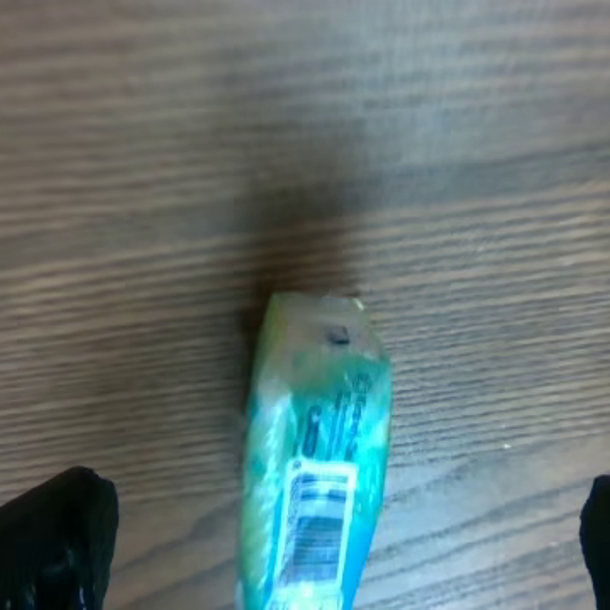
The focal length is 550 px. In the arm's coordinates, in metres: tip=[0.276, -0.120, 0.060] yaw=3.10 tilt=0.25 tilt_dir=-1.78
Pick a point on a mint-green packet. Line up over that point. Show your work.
Mint-green packet: at (321, 373)
Going straight down, the gripper lands at: (335, 449)
Offset right in the image ≈ -0.004 m
Offset up in the image ≈ 0.016 m
Image right, in the arm's axes = (cos(yaw), sin(yaw)) = (cos(3.10), sin(3.10)) = (-0.999, 0.042)
Image up, in the arm's axes = (-sin(yaw), cos(yaw)) = (-0.042, -0.999)
Move = offset right × image right + offset up × image up = -0.004 × (-0.999, 0.042) + 0.016 × (-0.042, -0.999) = (0.003, -0.016) m
Goal = tip + move = (0.276, -0.120) + (0.003, -0.016) = (0.279, -0.136) m
Distance to move = √(0.003² + (-0.016)²) = 0.016 m
Lined up to begin with (within 0.02 m)? 0.016 < 0.02, so yes
